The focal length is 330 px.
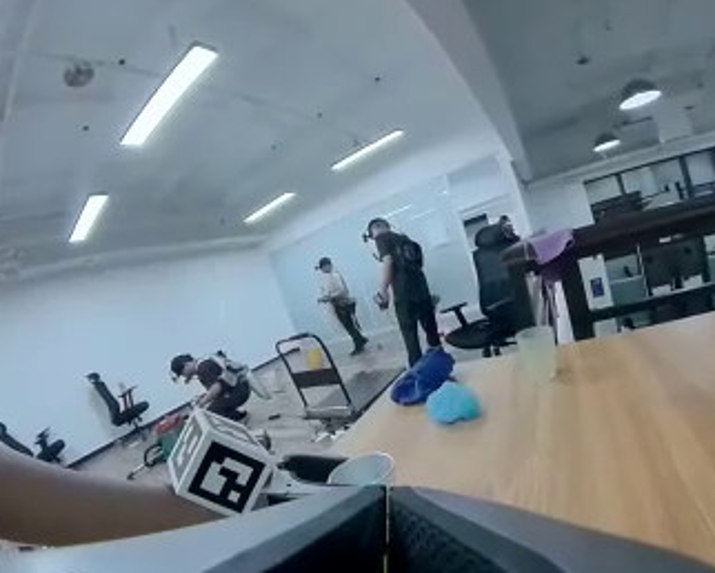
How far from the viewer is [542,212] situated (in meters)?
6.268

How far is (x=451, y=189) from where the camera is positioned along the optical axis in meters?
5.544

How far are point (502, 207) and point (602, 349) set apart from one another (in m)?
5.258

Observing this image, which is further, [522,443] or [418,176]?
[418,176]

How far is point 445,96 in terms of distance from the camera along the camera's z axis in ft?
16.056

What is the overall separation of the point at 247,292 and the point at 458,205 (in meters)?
4.269

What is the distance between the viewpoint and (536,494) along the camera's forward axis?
1.065 feet

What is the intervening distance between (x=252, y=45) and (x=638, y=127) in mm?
6274

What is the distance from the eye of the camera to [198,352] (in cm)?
551.2

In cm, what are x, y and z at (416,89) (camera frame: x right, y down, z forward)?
(84.6, -299.4, 473.4)

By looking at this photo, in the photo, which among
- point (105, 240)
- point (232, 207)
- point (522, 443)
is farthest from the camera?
point (232, 207)

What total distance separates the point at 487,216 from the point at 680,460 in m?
5.634

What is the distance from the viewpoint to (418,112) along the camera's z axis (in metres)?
5.312

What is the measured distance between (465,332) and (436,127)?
423.5 cm

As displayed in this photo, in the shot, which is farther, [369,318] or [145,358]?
[369,318]

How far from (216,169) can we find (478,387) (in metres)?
5.612

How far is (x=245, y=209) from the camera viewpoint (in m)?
6.392

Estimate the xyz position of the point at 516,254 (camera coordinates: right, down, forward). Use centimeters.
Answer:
(45.1, -9.9, 90.1)

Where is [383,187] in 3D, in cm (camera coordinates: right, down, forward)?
(43.5, -174.1, 582.4)

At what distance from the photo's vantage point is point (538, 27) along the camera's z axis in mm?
2959

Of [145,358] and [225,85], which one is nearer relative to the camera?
[225,85]

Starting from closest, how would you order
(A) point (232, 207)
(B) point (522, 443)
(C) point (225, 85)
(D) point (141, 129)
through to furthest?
1. (B) point (522, 443)
2. (D) point (141, 129)
3. (C) point (225, 85)
4. (A) point (232, 207)

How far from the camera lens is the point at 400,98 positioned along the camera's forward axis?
4.924 m
